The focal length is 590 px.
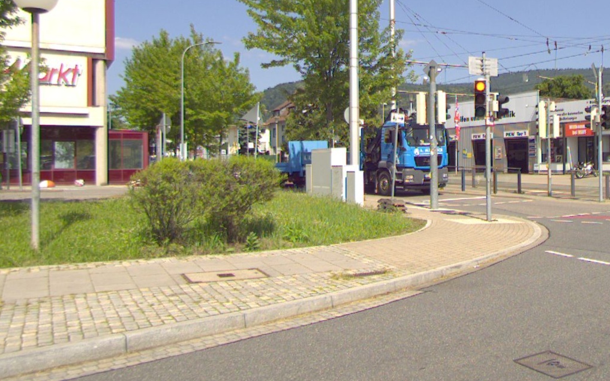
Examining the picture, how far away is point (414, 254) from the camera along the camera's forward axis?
8.10 m

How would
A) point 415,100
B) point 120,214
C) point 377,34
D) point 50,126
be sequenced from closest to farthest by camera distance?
point 120,214 → point 415,100 → point 377,34 → point 50,126

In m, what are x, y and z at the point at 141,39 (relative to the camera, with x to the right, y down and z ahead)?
(-14.21, -12.76, 53.61)

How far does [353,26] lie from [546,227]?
11.0 meters

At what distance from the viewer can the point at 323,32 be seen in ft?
69.7

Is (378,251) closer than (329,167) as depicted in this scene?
Yes

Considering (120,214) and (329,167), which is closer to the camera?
(120,214)

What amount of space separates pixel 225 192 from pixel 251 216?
171 centimetres

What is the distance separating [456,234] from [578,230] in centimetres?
276

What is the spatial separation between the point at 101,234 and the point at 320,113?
52.2 feet

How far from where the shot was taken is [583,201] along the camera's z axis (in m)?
17.6

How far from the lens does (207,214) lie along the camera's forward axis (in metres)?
9.25

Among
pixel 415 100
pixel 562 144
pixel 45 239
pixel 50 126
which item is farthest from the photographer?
pixel 562 144

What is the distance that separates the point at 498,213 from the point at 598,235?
12.1 ft

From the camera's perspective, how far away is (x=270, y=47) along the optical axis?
24.1 m

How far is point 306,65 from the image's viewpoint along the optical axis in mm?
26448

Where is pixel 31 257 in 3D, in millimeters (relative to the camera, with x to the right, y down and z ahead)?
(-3363, 780, 7945)

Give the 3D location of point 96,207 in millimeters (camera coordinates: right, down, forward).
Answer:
(-3558, 273, 10840)

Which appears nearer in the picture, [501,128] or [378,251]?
[378,251]

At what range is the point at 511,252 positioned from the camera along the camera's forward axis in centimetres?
857

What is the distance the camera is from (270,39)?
23.0 m

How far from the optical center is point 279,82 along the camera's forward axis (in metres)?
26.4

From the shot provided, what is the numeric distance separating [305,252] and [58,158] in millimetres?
32910
